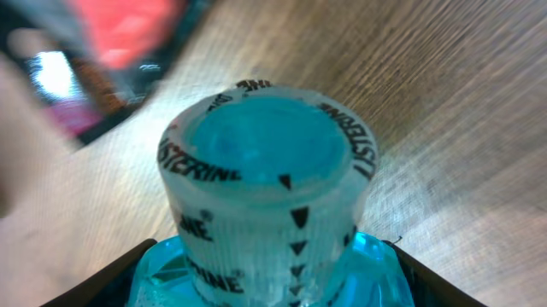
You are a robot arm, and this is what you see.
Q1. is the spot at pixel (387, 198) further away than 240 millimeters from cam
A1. no

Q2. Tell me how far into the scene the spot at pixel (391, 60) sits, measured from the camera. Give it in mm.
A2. 86 millimeters

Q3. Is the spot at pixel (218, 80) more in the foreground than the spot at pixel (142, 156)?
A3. yes

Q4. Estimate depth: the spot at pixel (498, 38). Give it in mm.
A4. 77 millimeters

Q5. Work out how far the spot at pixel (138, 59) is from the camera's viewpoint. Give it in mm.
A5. 92 millimeters

